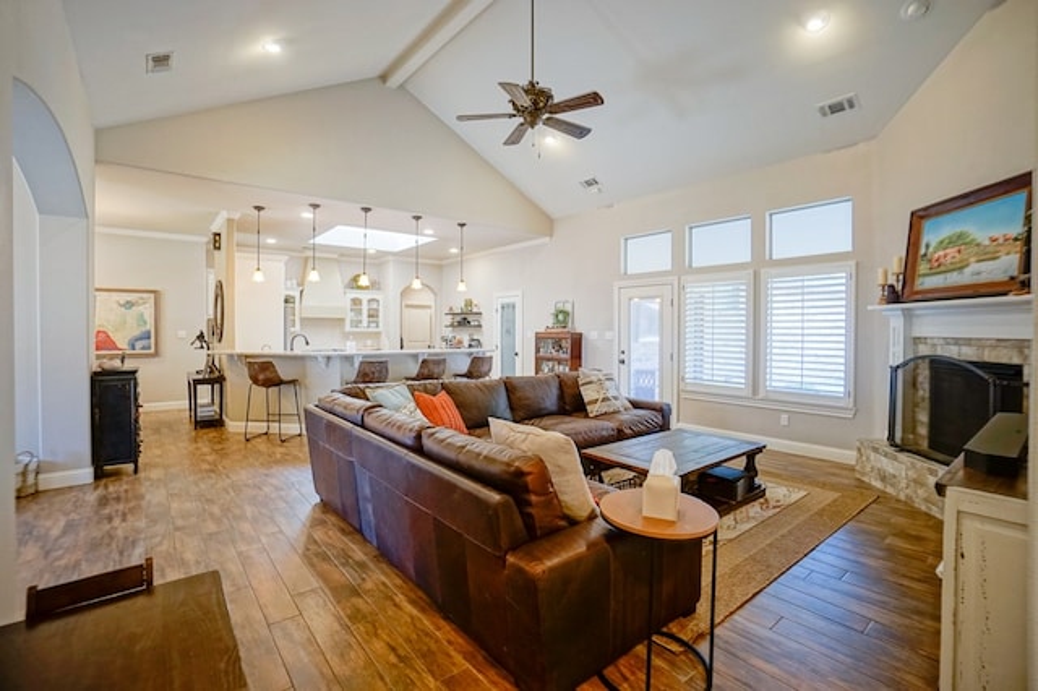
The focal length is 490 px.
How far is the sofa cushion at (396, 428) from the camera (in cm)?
264.8
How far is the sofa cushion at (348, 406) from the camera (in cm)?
331.4
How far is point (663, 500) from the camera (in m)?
1.73
